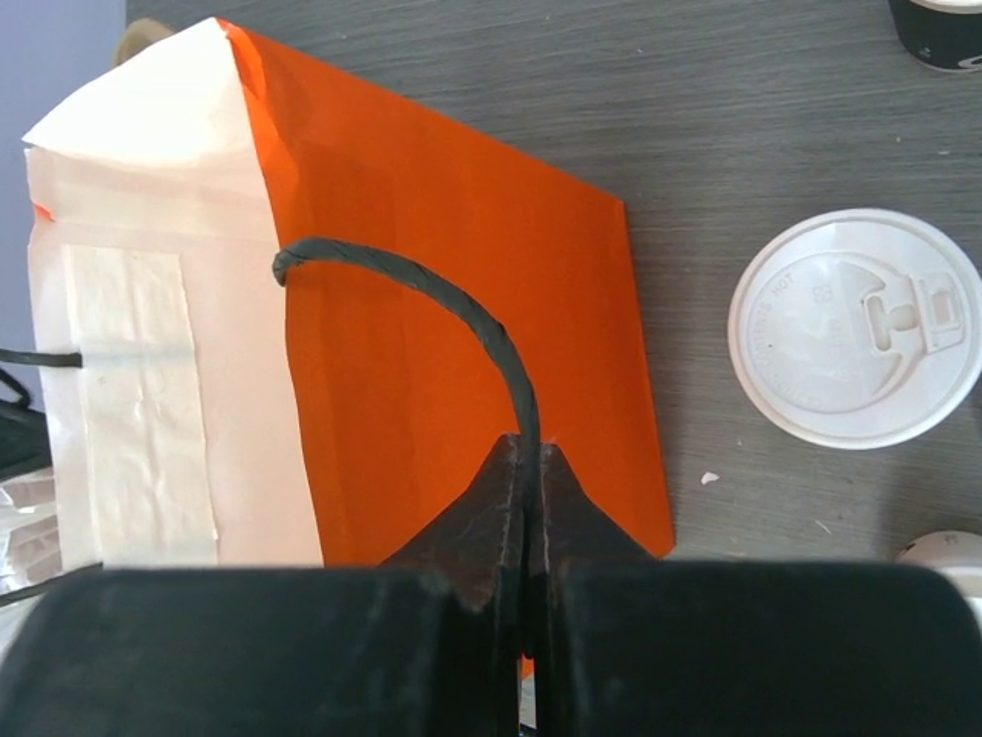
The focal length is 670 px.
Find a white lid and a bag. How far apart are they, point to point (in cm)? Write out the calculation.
White lid: pixel (860, 323), depth ≈ 23.8 cm
Bag: pixel (276, 418), depth ≈ 25.7 cm
Offset across the image ≈ 22.0 cm
Depth offset = 25.7 - 23.8 = 1.9 cm
Straight-line distance = sqrt(offset across the image^2 + depth offset^2) = sqrt(22.0^2 + 1.9^2) = 22.1 cm
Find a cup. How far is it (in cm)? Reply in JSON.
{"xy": [959, 34], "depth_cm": 26.7}
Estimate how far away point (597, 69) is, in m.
0.406
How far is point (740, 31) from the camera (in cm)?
36.6
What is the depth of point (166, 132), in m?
0.217
